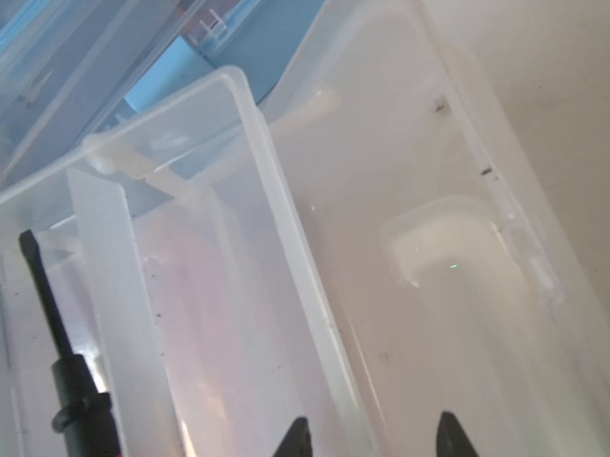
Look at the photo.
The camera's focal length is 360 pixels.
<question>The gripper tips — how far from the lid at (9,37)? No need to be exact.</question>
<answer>24 centimeters</answer>
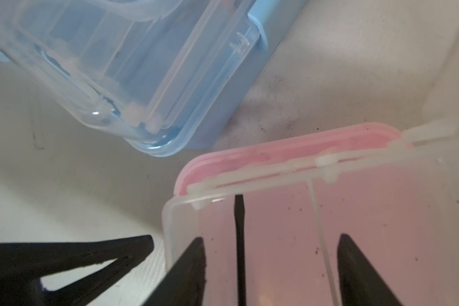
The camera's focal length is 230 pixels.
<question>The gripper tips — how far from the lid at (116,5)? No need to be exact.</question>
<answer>13 centimeters</answer>
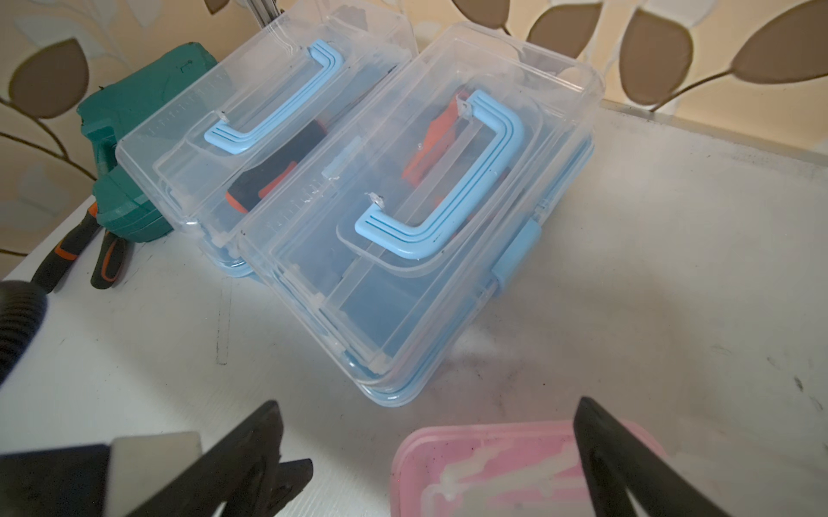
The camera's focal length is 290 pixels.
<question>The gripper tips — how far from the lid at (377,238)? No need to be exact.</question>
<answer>10 centimeters</answer>
